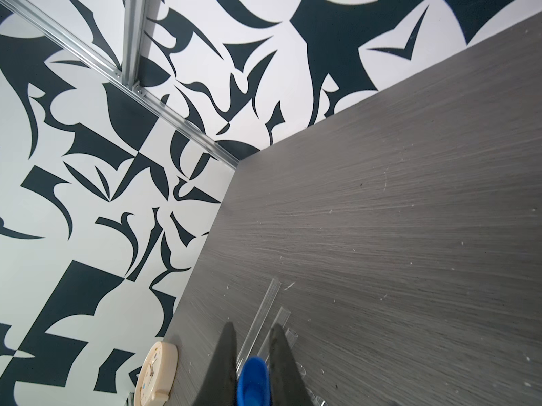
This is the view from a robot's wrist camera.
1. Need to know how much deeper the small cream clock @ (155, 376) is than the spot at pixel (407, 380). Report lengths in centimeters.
27.8 cm farther.
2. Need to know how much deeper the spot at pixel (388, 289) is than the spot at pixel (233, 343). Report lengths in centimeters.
16.6 cm farther.
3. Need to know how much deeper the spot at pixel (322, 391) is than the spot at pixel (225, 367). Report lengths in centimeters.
18.0 cm farther.
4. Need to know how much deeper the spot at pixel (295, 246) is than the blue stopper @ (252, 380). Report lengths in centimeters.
32.4 cm farther.
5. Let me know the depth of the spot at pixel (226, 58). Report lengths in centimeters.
It's roughly 51.2 cm from the lens.
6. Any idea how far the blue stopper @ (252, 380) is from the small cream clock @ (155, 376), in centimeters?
Approximately 56.6 cm.
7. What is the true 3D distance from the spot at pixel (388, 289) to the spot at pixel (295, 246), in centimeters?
Roughly 16.7 cm in a straight line.
